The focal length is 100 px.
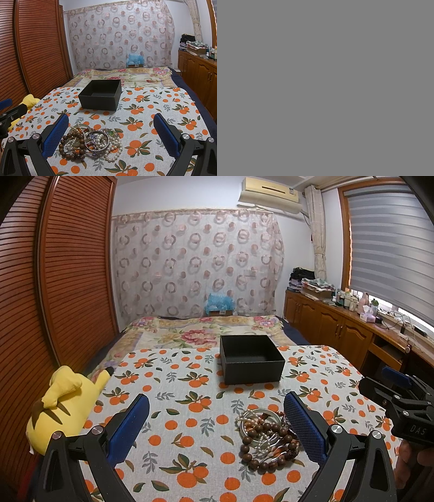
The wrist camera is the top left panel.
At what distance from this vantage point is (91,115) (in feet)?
1.085

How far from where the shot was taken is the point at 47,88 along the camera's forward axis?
1065 millimetres

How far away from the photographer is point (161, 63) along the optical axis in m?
1.966

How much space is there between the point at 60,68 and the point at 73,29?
1290mm

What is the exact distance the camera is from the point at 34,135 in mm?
63

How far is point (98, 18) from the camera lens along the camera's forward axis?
1.839 meters

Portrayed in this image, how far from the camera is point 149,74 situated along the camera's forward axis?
4.282 ft

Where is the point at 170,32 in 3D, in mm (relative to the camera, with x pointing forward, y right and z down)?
(1632, 1262, -1137)

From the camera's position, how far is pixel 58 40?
3.963 ft

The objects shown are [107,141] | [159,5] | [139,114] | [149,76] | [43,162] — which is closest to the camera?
[43,162]

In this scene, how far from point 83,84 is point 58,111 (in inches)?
34.84

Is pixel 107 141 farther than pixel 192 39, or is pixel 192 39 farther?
pixel 192 39

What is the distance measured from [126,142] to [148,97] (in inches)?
8.11

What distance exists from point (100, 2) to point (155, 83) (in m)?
1.990

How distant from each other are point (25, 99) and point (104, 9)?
2.139 metres

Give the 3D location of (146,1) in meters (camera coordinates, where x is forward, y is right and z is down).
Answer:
(1.458, 0.755, -1.772)

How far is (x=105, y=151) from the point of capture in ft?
0.659

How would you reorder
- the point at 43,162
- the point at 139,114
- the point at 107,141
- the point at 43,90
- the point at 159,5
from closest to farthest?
the point at 43,162 < the point at 107,141 < the point at 139,114 < the point at 43,90 < the point at 159,5

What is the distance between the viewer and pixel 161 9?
4.778 ft

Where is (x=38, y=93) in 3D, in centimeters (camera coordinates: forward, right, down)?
(92.0, -73.3, 5.8)

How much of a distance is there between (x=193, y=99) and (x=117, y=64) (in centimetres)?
176.3

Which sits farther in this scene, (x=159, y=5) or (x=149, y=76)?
(x=159, y=5)

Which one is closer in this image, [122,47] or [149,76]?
[149,76]
